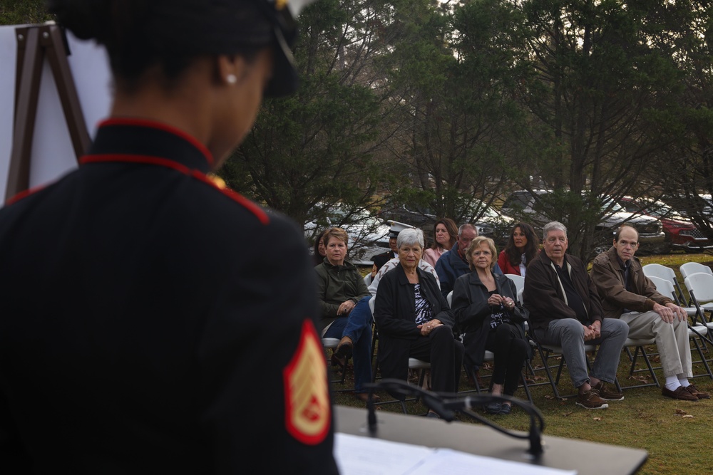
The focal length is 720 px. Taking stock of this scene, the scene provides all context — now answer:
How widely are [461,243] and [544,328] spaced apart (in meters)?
1.64

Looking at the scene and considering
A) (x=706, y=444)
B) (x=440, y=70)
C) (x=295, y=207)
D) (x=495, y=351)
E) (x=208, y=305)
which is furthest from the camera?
(x=440, y=70)

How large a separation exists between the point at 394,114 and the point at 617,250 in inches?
204

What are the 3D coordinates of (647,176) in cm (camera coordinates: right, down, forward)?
(500, -104, 1241)

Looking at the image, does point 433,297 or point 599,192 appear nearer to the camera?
point 433,297

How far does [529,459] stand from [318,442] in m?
0.57

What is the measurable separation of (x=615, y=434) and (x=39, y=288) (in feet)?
18.6

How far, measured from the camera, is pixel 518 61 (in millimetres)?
12211

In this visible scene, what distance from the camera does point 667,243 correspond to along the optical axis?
1433cm

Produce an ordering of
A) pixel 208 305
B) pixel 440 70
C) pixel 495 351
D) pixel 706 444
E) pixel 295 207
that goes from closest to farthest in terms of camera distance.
pixel 208 305, pixel 706 444, pixel 495 351, pixel 295 207, pixel 440 70

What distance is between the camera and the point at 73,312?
85 centimetres

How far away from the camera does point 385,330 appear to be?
6.40 metres

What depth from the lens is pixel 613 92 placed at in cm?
1199

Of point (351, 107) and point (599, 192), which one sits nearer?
point (351, 107)

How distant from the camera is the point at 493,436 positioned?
4.53ft

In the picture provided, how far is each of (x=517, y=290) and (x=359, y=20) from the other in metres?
5.48

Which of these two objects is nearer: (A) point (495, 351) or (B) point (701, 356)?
(A) point (495, 351)

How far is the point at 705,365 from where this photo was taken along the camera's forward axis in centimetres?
773

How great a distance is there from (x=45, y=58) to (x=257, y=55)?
4.55 feet

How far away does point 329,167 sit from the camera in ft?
33.3

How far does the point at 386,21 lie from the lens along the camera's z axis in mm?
11641

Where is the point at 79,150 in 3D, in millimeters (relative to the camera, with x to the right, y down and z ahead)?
(-765, -240, 1994)

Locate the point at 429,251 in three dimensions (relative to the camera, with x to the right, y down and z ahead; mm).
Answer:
(881, 172, 8711)
